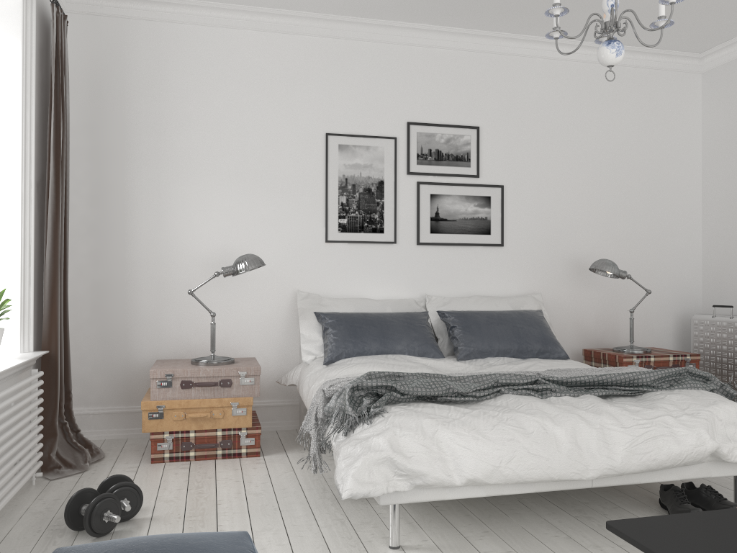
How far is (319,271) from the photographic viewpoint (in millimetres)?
4720

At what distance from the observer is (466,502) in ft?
10.2

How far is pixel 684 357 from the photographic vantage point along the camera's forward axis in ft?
15.2

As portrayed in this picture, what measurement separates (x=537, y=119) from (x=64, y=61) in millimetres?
3460

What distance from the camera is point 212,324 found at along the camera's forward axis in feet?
13.3

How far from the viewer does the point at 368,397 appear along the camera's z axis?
2.84 metres

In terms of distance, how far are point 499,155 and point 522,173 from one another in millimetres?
240

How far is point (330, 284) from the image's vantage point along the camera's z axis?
4.74 meters

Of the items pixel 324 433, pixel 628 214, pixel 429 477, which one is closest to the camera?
pixel 429 477

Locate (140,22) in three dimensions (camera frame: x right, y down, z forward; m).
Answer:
(-1.58, -1.76, 4.43)

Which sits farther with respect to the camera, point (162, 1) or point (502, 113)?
point (502, 113)

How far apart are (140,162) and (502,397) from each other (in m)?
2.96

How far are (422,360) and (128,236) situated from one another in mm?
2179

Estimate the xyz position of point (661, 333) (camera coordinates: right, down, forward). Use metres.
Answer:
(2.49, 0.49, 5.42)

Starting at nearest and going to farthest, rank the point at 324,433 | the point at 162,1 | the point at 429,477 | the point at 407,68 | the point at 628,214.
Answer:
the point at 429,477 < the point at 324,433 < the point at 162,1 < the point at 407,68 < the point at 628,214

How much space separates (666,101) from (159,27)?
4133 millimetres

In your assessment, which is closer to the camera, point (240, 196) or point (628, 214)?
point (240, 196)

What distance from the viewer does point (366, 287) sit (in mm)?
4804

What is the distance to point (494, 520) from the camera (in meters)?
2.88

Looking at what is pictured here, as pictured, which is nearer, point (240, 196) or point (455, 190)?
point (240, 196)

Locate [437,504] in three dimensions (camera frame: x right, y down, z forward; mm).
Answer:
(331, 1099, 3078)

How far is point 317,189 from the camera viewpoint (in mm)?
4718

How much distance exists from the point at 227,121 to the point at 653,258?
365 cm
